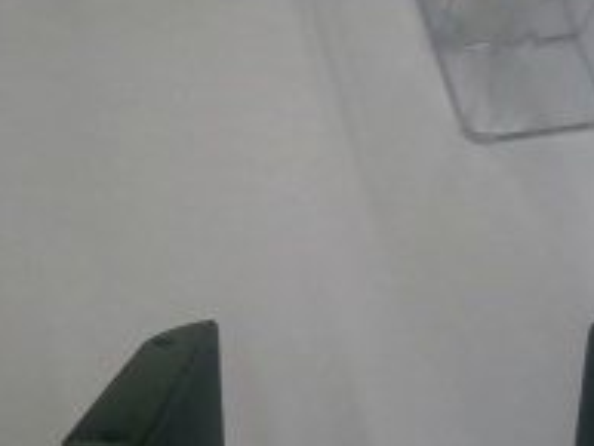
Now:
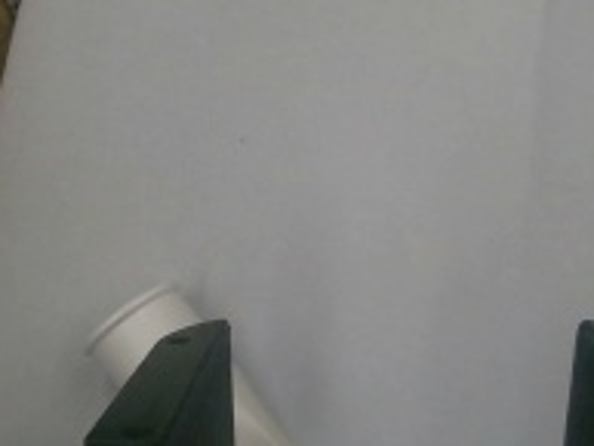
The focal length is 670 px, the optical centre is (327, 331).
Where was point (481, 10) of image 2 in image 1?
[297, 150]
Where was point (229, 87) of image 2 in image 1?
[116, 284]
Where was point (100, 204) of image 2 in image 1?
[38, 419]
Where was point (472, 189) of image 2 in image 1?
[343, 286]
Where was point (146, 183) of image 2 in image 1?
[72, 386]
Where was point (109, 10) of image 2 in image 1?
out of view
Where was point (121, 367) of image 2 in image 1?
out of view
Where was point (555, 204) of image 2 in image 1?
[416, 271]
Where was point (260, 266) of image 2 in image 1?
hidden
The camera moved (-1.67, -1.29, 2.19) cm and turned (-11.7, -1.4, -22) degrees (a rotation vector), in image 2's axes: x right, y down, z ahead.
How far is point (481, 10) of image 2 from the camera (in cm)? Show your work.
Match in image 1: (297, 150)
Lens distortion: small
Corrected for the turn = (297, 150) rotated by (11.7, 1.4, 22) degrees = (414, 1)
Shift in x = 414 - 481 = -67 px
Pixels from centre = 414 - 327 = 87 px
Depth = (focal length * move right - pixels from centre * move ahead) / shift = (670 * (-1.67) - 87 * 2.19) / (-67) = (-1118.9 - 190.53) / (-67) = -1309.43 / (-67) = 19.5 cm
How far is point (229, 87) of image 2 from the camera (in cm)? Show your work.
Match in image 1: (116, 284)
Lens distortion: small
Corrected for the turn = (116, 284) rotated by (11.7, 1.4, 22) degrees = (185, 70)
Shift in x = 185 - 229 = -44 px
Pixels from centre = 185 - 327 = -142 px
Depth = (focal length * move right - pixels from centre * move ahead) / shift = (670 * (-1.67) - (-142) * 2.19) / (-44) = (-1118.9 - (-310.98)) / (-44) = -807.92 / (-44) = 18.4 cm
